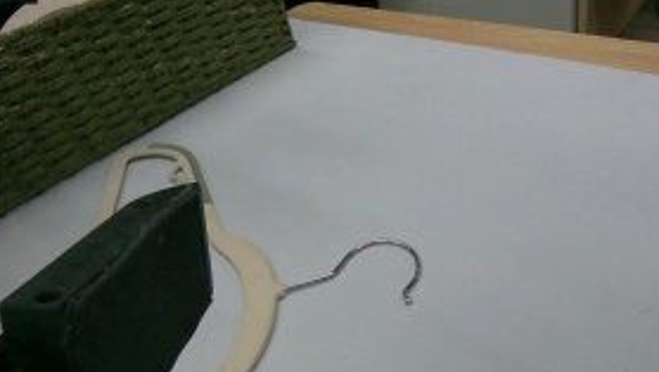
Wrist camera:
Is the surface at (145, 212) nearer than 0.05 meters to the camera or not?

No.

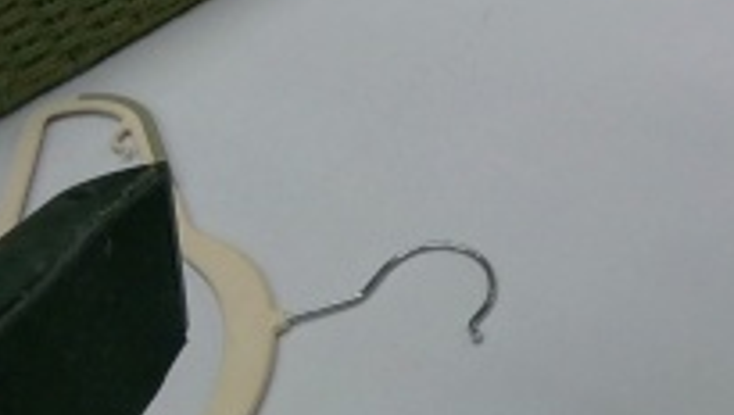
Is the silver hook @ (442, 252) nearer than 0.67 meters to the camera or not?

Yes.

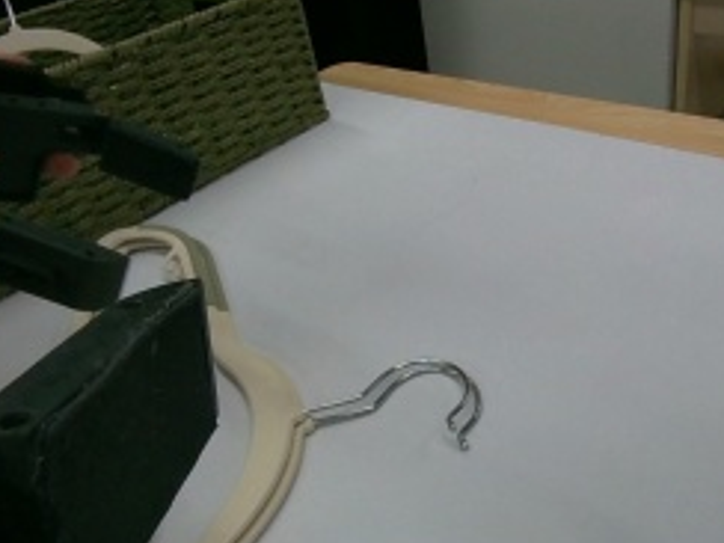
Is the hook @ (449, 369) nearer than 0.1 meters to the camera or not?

No.

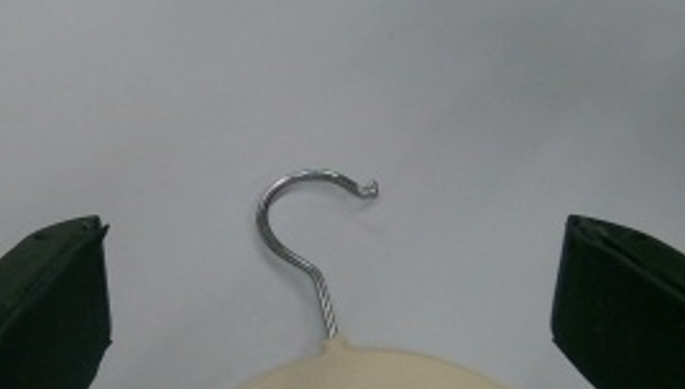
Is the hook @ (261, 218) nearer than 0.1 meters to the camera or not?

No.

